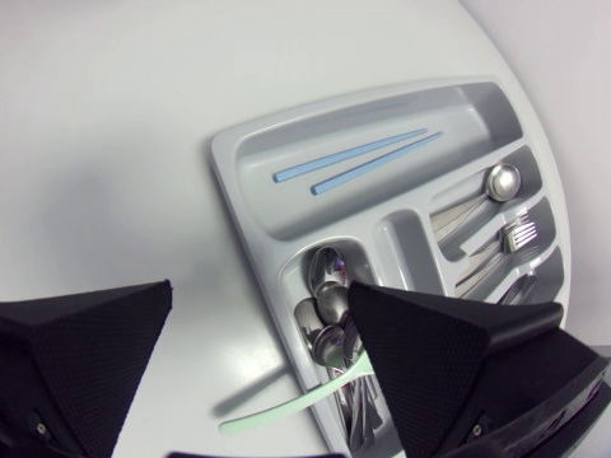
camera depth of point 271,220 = 8.2 inches.
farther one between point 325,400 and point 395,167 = Point 395,167.
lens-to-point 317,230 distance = 7.1 inches.
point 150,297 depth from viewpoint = 3.2 inches.
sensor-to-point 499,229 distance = 11.4 inches.
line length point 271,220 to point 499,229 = 10.6 inches.
